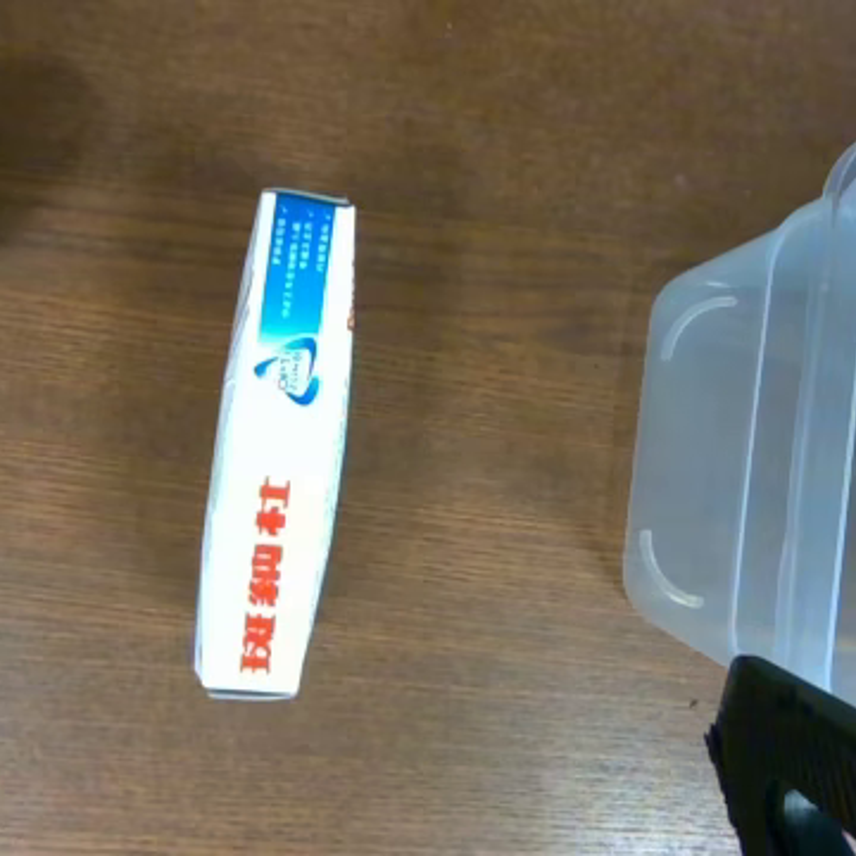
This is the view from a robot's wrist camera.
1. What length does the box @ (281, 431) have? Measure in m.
roughly 0.122 metres
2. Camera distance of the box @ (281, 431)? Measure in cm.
roughly 18.7 centimetres
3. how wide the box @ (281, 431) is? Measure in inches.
roughly 1.2 inches
